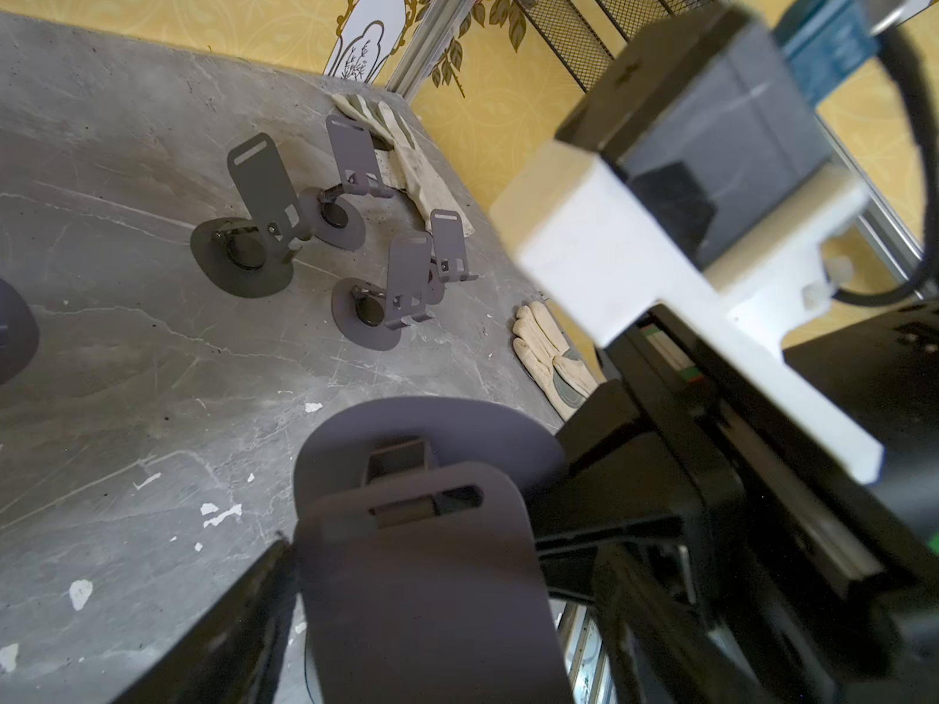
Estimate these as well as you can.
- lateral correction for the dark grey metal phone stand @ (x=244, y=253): 17.7 cm to the left
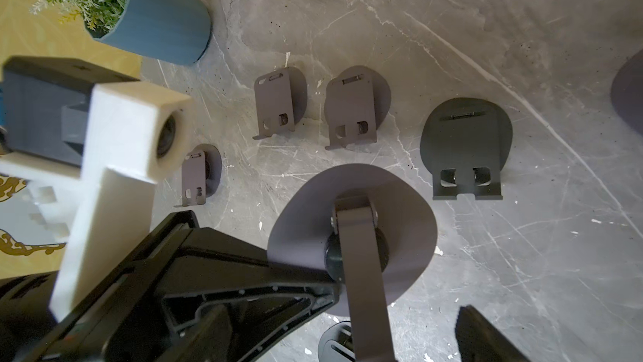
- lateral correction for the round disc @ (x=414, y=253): 3.7 cm to the right
